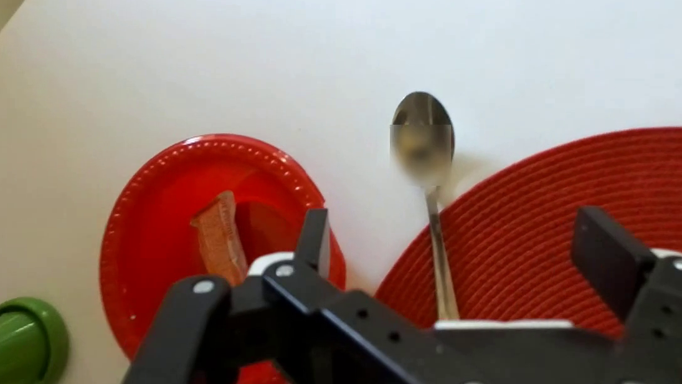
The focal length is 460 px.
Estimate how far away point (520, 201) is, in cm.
26.1
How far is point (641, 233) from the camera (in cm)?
24.7
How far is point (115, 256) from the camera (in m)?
0.268
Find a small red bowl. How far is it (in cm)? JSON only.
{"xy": [148, 232], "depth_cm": 27.9}
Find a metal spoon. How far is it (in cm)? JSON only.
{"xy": [444, 264], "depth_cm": 26.0}
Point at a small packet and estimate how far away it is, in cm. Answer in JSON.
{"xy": [222, 238], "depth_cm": 28.7}
